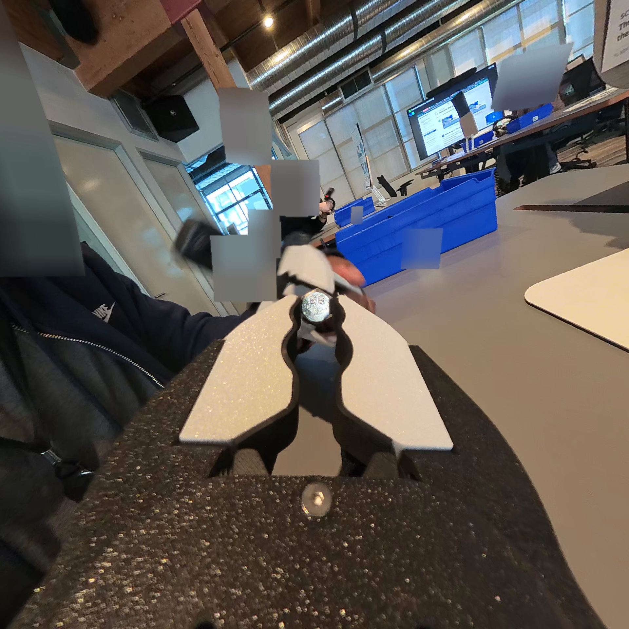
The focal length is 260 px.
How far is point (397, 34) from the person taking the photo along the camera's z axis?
13.292 ft

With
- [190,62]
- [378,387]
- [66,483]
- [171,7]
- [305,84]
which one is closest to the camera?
[378,387]

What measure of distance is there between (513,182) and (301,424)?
3.955m

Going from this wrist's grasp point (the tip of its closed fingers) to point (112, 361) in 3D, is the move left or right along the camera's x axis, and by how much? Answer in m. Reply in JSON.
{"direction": "left", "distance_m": 0.239}

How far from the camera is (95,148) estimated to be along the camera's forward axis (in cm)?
253.6

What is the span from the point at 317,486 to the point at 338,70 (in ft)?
19.184

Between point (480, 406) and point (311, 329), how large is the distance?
13.2 cm

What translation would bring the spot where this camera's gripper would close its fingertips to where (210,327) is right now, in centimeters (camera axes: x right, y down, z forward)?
(-17.2, 2.9, 29.2)

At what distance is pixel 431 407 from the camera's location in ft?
0.241

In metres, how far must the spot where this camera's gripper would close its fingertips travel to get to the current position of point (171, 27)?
3.641

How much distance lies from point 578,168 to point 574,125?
5.509ft

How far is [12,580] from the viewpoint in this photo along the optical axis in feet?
0.610

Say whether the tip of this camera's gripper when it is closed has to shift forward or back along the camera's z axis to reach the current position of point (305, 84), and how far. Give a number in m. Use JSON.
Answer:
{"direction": "forward", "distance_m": 4.183}

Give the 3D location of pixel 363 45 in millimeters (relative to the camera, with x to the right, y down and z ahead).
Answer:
(754, -4172, 4091)

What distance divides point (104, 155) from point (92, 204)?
742 mm

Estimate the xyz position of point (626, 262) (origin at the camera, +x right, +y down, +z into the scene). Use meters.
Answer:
(0.286, -0.047, 0.243)

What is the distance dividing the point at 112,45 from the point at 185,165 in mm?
1632

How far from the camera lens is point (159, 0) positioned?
2.286 metres

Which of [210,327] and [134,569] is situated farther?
[210,327]

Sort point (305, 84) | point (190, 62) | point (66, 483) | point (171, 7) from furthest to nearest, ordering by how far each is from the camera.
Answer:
point (305, 84), point (190, 62), point (171, 7), point (66, 483)

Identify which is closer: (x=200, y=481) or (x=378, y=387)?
(x=200, y=481)

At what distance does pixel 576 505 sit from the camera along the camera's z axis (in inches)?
4.79

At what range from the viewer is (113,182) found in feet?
8.472

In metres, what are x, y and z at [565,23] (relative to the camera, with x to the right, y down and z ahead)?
(4.551, -5.275, 4.783)

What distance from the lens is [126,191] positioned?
2.692 m

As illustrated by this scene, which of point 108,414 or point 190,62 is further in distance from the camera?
point 190,62

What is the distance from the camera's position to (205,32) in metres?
2.354
